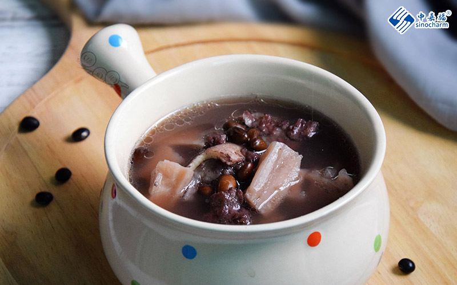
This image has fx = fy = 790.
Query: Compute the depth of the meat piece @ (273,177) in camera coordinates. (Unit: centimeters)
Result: 39.1 cm.
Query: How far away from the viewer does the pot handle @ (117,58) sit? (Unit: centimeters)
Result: 43.3 cm.
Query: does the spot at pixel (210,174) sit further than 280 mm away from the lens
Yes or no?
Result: Yes.
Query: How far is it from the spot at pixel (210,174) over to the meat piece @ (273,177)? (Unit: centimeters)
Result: 3.3 cm.
